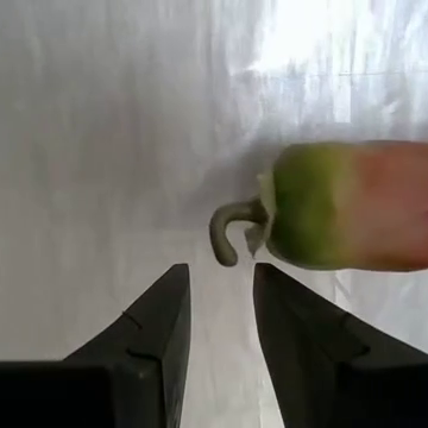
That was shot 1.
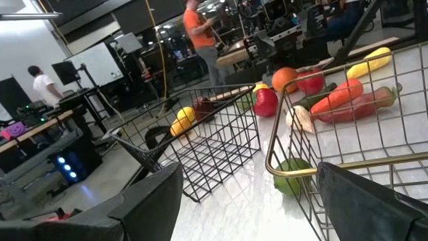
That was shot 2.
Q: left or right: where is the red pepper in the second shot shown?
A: right
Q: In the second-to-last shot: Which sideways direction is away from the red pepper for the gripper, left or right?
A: left
